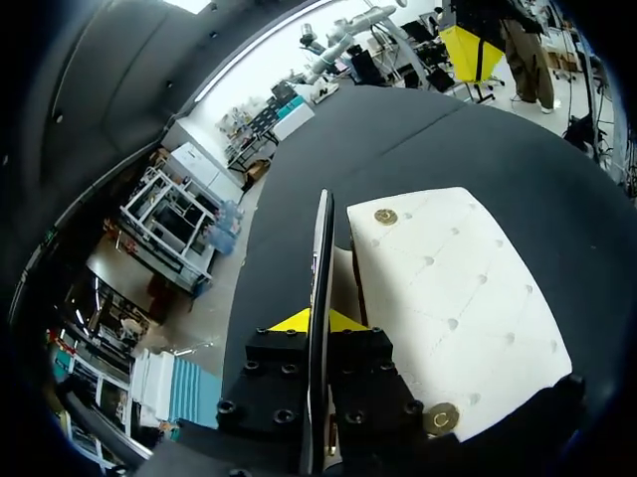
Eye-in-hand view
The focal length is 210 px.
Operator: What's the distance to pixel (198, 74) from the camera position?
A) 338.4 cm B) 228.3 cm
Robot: A) 338.4 cm
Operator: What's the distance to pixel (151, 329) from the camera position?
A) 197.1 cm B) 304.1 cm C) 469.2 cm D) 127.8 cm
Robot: B) 304.1 cm
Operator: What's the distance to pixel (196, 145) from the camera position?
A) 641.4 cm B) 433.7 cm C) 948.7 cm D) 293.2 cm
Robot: B) 433.7 cm
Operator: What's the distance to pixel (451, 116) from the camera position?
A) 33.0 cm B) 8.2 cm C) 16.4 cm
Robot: A) 33.0 cm
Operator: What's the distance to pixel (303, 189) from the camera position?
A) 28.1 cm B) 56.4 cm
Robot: B) 56.4 cm
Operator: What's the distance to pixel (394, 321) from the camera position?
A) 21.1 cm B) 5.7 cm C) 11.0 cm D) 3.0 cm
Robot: C) 11.0 cm
